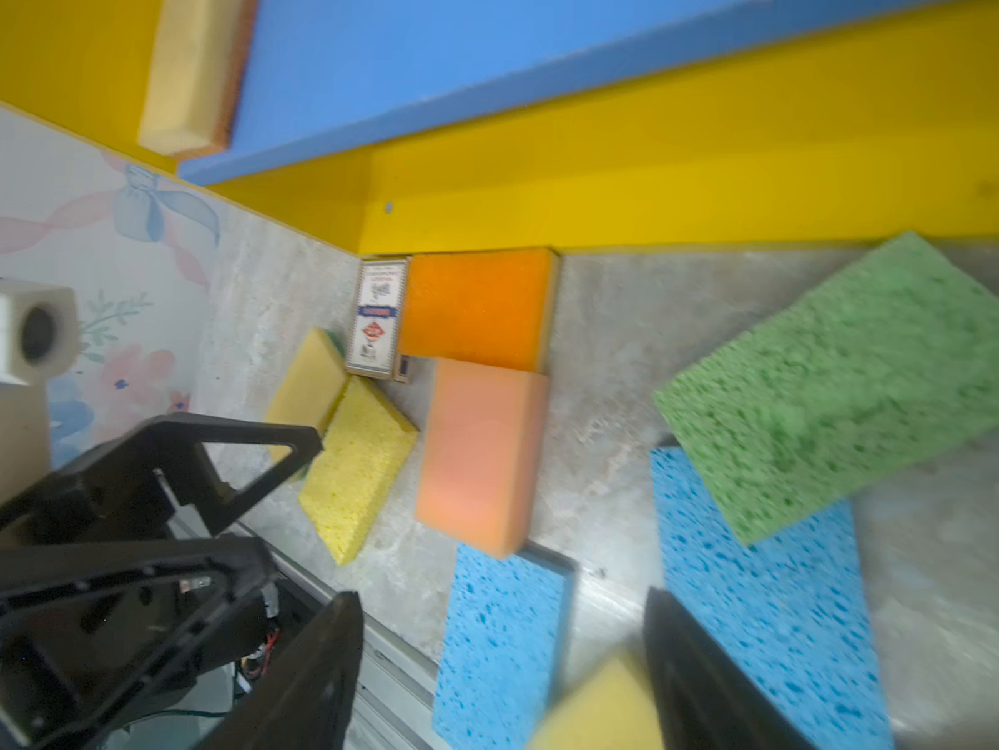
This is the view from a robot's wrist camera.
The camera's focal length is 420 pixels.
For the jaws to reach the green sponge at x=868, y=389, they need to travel 140 mm to the right, 12 mm up and 75 mm forward.
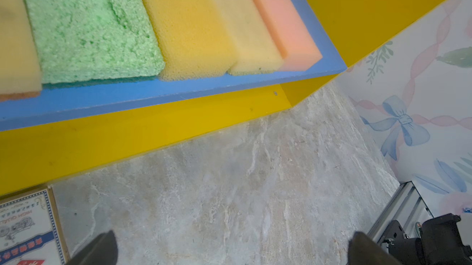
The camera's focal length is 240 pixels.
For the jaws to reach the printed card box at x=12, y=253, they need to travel 169 mm to the left, 91 mm down and 60 mm forward.
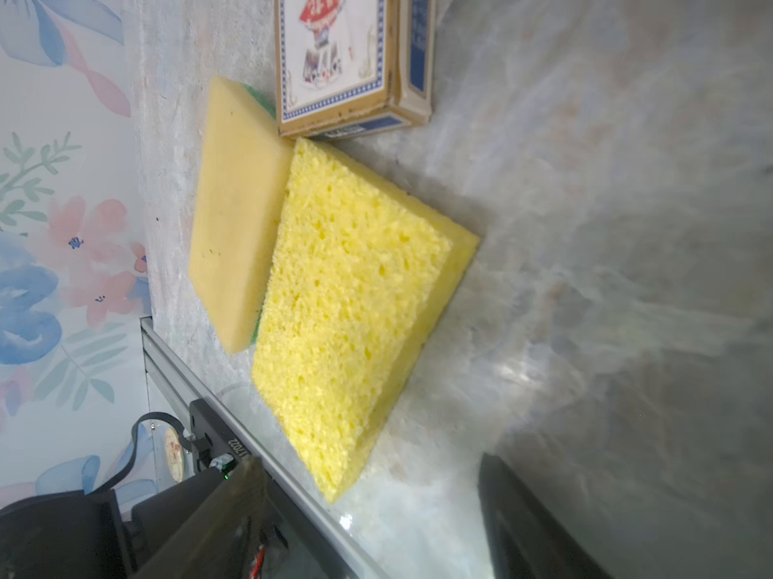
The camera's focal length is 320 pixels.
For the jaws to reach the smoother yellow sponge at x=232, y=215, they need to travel 65 mm to the left, 47 mm up and 94 mm forward.
